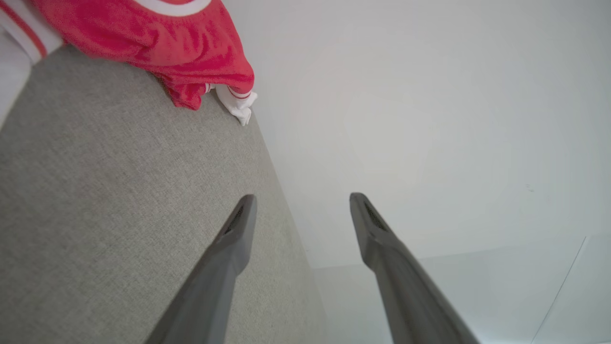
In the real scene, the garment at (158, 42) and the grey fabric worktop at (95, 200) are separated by 10 cm, point to point.
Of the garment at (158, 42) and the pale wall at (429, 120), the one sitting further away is the pale wall.
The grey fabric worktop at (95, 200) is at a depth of 13 cm.
